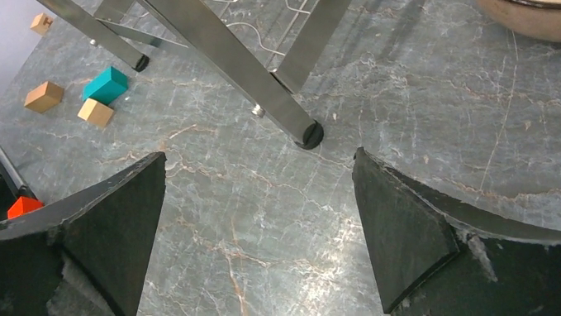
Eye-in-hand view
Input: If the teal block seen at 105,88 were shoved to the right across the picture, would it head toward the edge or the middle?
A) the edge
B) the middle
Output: B) the middle
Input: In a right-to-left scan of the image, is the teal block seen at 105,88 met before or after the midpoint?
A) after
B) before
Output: A) after
